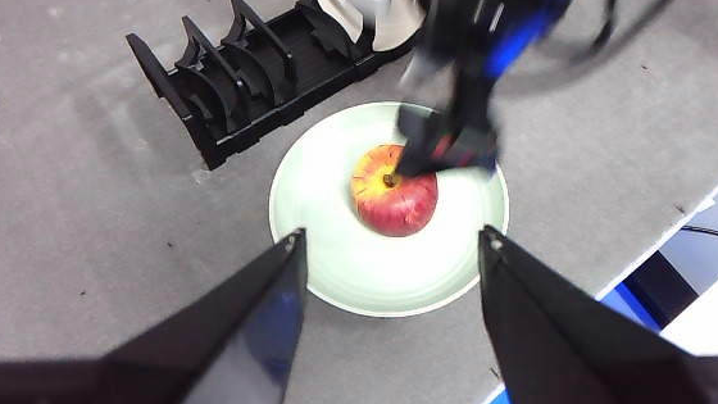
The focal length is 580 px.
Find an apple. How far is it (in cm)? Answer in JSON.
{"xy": [394, 204], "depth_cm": 44.8}
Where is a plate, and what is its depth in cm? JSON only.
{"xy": [366, 272], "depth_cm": 47.4}
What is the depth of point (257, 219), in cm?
50.8
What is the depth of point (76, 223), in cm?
50.3
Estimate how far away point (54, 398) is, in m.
0.053
